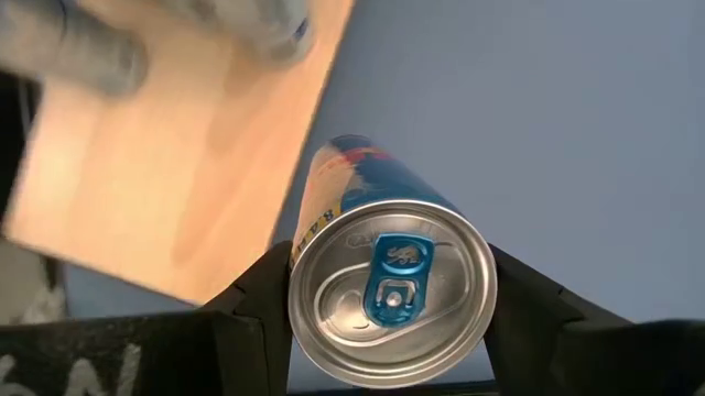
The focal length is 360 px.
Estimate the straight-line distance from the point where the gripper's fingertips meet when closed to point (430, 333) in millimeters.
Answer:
28

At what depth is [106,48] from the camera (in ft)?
0.75

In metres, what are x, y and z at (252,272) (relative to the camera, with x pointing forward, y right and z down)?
(0.081, -0.024, 0.017)

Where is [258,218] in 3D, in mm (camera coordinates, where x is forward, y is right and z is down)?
(268, -76, 15)

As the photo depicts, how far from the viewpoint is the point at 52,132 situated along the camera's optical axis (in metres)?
0.27

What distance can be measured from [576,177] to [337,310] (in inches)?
10.81

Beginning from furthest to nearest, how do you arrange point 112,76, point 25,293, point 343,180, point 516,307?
1. point 25,293
2. point 112,76
3. point 343,180
4. point 516,307

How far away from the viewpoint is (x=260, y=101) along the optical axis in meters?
0.27

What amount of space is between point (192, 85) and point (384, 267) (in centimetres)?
25.5

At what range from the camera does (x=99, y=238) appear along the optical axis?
27.6cm

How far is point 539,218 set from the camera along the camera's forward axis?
28.5 cm

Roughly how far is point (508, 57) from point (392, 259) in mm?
275

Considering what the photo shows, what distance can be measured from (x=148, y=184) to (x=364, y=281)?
0.26m

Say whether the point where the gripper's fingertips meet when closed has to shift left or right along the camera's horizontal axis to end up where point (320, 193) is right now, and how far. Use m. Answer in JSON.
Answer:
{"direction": "left", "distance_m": 0.022}

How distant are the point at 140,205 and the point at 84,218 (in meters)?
0.04

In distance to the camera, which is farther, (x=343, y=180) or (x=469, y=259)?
(x=343, y=180)

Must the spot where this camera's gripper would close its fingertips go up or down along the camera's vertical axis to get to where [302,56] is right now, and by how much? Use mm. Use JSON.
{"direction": "up", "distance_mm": 123}

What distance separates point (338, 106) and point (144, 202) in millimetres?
172

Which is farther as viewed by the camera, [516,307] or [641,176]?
[641,176]

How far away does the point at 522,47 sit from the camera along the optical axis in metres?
0.29

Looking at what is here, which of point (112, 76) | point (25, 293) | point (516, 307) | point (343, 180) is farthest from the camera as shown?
point (25, 293)

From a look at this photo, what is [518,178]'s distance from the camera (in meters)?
0.29

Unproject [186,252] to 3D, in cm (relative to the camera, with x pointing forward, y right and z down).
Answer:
(27.8, -13.6, 4.3)

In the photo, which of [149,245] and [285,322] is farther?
[149,245]

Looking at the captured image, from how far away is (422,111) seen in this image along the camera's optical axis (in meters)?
0.29

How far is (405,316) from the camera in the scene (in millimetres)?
84

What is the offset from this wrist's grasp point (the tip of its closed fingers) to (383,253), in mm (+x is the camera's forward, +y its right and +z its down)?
(-28, -5, -6)
